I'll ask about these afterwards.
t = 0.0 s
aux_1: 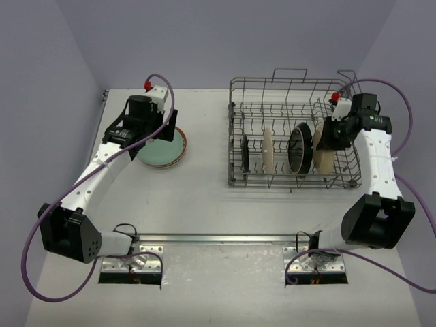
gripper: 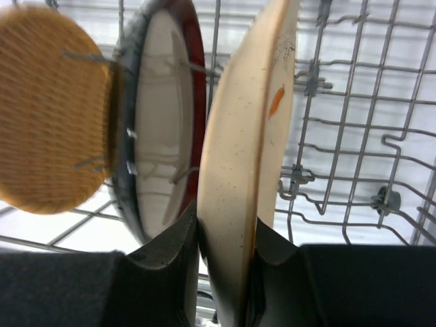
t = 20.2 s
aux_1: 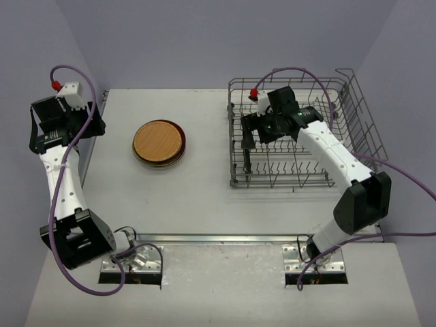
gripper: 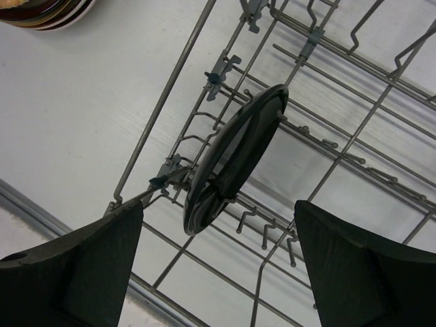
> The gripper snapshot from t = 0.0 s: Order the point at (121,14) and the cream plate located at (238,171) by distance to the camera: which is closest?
The cream plate located at (238,171).
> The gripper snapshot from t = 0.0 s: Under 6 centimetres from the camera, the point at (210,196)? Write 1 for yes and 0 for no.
0
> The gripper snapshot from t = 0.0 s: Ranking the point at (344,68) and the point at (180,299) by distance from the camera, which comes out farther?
The point at (344,68).
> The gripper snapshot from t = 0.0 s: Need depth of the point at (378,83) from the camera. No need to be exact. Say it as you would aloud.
Twenty-nine centimetres.
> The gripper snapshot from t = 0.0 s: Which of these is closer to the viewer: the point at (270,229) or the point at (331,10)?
The point at (270,229).
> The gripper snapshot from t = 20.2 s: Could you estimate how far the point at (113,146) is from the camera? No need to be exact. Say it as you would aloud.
Thirty-seven centimetres.
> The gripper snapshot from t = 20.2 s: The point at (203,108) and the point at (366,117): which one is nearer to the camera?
The point at (366,117).
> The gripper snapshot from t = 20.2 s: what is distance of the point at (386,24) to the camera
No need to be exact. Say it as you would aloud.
Twenty-seven centimetres.
